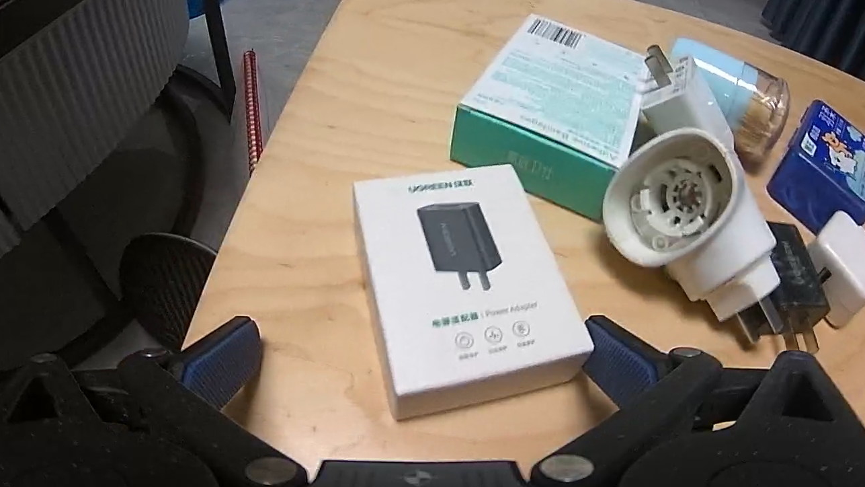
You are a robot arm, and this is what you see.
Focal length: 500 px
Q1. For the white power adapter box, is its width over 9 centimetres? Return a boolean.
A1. False

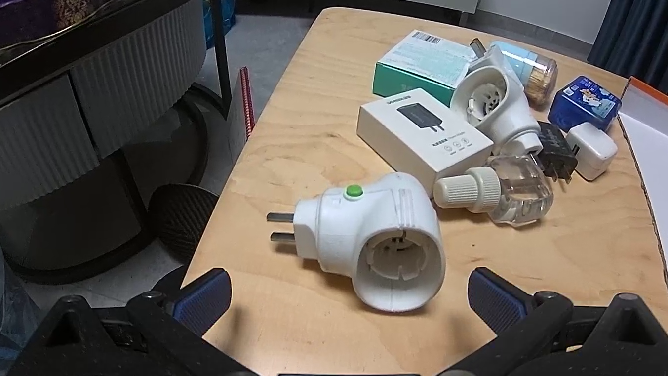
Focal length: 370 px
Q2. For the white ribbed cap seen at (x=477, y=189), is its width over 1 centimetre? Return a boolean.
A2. True

